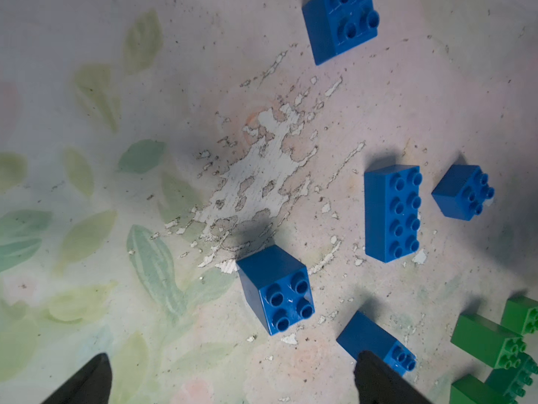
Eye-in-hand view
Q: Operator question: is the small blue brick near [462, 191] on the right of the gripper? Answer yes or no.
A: yes
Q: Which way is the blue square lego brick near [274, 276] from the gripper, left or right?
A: right
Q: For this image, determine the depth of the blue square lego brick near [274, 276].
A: 14.2 cm
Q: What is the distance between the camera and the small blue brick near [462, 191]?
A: 20.0 cm
